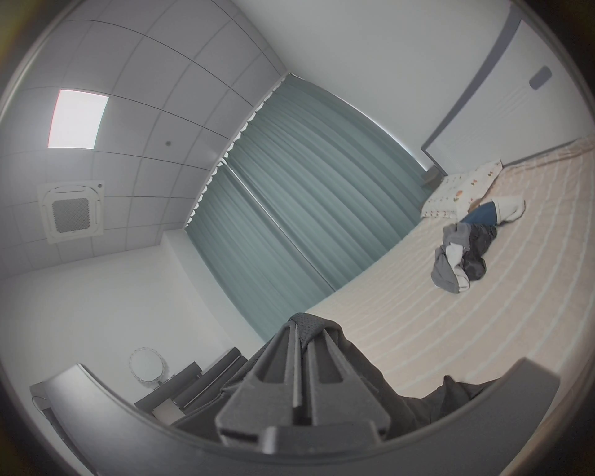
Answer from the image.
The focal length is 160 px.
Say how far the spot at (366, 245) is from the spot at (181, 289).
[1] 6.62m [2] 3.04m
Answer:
[2] 3.04m
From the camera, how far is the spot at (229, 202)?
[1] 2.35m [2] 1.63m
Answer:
[1] 2.35m
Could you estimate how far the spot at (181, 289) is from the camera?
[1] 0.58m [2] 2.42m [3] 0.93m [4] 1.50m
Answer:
[2] 2.42m
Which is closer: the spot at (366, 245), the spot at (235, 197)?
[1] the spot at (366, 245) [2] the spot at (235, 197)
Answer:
[1] the spot at (366, 245)
